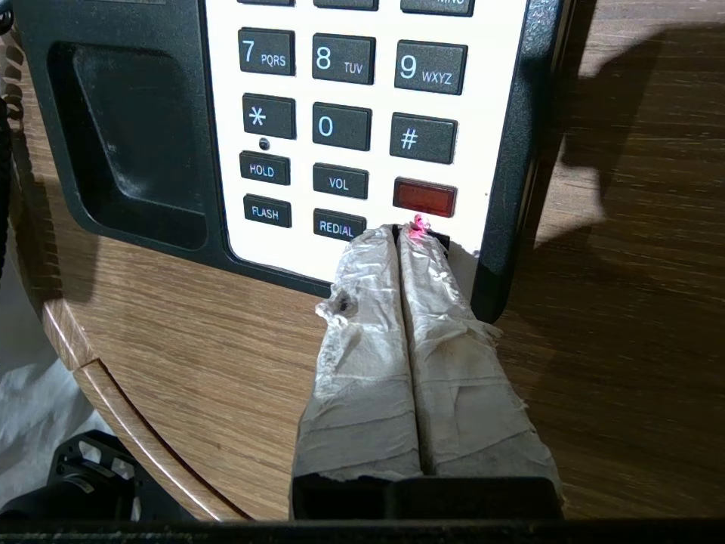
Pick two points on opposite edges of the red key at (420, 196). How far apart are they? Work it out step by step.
True span: about 1.5 cm
Edges: (394, 191), (455, 203)
Span in the image = sqrt((455 - 394)^2 + (203 - 191)^2) = 62 px
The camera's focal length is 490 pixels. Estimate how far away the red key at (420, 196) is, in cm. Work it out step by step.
Depth = focal length * true span / span in the image = 490 * 1.5 / 62 = 11.9 cm
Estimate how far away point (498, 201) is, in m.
0.110
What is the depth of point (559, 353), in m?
0.152
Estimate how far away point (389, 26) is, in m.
0.103
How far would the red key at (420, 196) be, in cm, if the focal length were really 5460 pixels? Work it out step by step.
Depth = focal length * true span / span in the image = 5460 * 1.5 / 62 = 132.1 cm
